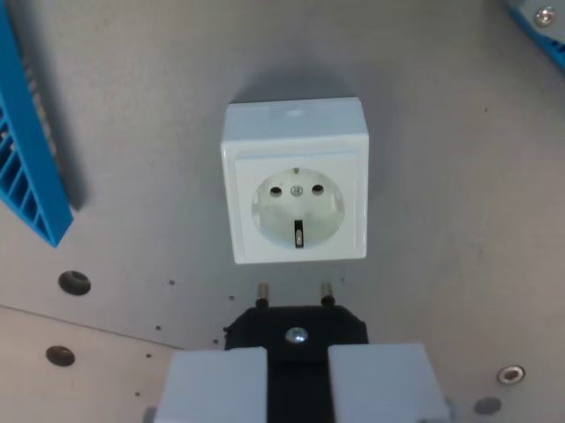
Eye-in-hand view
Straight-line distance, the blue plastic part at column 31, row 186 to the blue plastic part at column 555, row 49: 23.2 cm.
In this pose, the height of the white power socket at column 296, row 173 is 5.1 cm.
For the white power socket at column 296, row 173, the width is 5.9 cm.
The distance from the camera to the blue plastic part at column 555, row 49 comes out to 21.4 cm.
